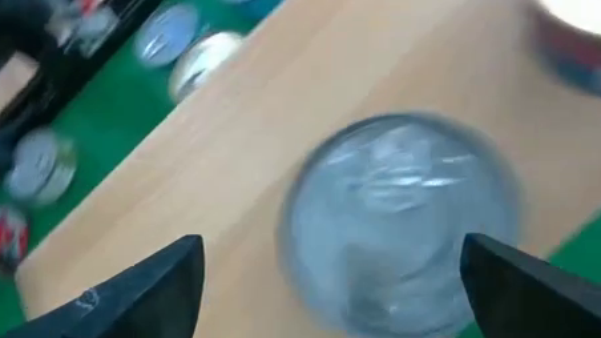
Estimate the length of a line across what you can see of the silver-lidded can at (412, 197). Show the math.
True size ≈ 8.2 cm
Opposite edges: (340, 327), (453, 126)
Size in the image = √((453 − 340)² + (327 − 126)²) = 231 px
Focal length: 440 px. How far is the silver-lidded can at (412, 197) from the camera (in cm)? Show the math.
Depth = focal length × true size / size in the image = 440 × 8.2 / 231 = 15.6 cm
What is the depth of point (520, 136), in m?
0.176
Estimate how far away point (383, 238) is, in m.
0.154
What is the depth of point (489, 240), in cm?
10.2
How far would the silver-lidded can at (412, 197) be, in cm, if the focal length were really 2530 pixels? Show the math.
Depth = focal length × true size / size in the image = 2530 × 8.2 / 231 = 89.8 cm
